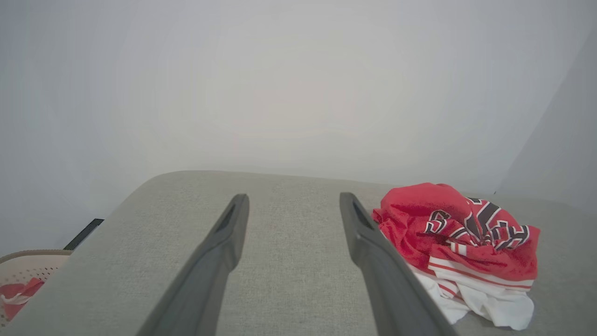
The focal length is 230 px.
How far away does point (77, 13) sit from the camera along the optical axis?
1.502 feet

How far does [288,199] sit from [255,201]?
0.197ft

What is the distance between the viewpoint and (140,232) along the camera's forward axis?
0.33m

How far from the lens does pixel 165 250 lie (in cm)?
30.2

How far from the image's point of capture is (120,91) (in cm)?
54.5

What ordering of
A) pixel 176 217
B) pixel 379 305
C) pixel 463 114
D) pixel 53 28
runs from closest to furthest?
pixel 379 305 → pixel 176 217 → pixel 53 28 → pixel 463 114

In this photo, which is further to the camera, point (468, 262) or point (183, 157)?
point (183, 157)

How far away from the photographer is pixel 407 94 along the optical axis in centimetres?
58.2

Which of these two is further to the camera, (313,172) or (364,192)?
(313,172)

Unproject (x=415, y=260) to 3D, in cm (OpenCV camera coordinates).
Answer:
(14.5, 12.2, 28.0)

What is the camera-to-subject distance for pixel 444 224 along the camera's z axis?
0.925ft

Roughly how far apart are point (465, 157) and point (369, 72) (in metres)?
0.41

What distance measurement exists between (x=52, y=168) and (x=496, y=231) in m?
0.97

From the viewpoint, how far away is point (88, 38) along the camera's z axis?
1.584ft

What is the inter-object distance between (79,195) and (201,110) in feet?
1.67

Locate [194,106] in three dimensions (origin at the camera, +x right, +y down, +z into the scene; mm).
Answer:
(-258, -137, 570)

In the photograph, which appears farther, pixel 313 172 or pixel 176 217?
pixel 313 172

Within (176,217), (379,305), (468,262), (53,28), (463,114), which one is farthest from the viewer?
(463,114)

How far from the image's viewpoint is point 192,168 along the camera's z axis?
65.2 centimetres

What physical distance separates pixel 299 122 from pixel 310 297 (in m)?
0.43

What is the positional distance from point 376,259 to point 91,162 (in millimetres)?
831

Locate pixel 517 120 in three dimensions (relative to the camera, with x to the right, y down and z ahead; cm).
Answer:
(62.7, -11.7, 63.0)

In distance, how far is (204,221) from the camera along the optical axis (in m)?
0.35
